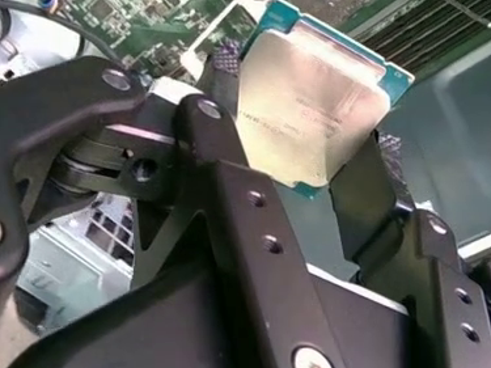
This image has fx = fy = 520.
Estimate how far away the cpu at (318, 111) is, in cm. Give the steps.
True span: about 4.2 cm
Opposite edges: (239, 65), (364, 138)
Apparent span = sqrt((364 - 239)^2 + (138 - 65)^2) = 145 px
Depth = focal length * true span / apparent span = 520 * 4.2 / 145 = 15.1 cm
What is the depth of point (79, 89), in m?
0.095
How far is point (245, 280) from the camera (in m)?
0.070
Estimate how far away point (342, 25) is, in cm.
31.7
